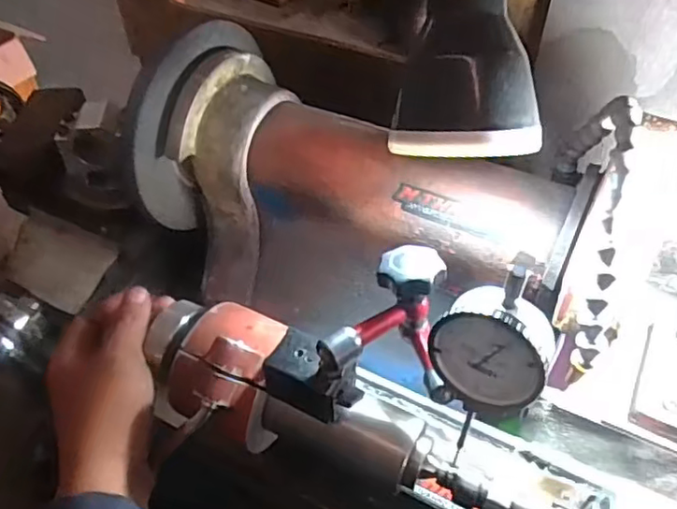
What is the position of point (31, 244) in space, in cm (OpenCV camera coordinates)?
(-32.8, -1.0, 64.4)

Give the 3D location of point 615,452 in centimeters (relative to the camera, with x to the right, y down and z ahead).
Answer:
(22.0, 15.7, 47.8)

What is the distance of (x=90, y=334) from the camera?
408 mm

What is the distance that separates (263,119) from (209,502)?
54.3 cm

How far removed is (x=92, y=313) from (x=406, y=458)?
0.237 meters

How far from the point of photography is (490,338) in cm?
27.9

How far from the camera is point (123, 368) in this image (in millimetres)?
368

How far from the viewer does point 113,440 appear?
0.351 meters

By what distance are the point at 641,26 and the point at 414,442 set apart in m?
0.446

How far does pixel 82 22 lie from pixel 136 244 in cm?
201.4

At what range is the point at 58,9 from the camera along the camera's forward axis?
2.213 m

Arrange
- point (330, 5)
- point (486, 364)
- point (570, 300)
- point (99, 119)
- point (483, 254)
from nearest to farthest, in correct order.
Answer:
1. point (486, 364)
2. point (570, 300)
3. point (483, 254)
4. point (99, 119)
5. point (330, 5)

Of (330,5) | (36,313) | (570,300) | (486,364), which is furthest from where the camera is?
(330,5)

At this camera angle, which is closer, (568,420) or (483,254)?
(483,254)

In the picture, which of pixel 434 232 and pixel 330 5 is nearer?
pixel 434 232

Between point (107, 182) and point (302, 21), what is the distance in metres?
1.517

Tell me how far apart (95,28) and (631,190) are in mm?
2226

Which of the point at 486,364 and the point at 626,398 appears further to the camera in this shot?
the point at 626,398

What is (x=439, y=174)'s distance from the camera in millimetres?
442

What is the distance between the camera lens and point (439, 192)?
44.1 cm

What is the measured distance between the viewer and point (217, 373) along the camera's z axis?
0.347m

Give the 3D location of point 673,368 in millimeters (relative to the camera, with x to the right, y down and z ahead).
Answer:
(266, 90, 478)

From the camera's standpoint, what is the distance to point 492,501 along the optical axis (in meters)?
0.334
